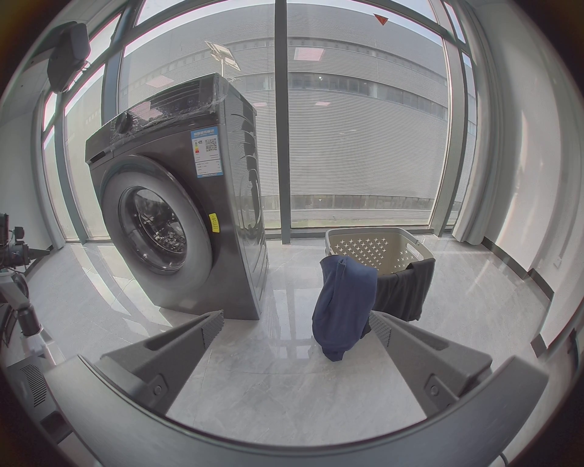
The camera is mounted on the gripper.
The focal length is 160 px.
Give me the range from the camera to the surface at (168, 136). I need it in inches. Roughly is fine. roughly 11 inches
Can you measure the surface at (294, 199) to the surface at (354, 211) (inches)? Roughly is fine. roughly 20 inches
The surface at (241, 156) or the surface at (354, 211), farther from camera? the surface at (354, 211)
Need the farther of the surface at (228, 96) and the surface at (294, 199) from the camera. the surface at (294, 199)
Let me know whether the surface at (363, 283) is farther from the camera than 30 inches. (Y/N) N
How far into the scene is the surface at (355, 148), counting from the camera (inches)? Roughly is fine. roughly 40 inches
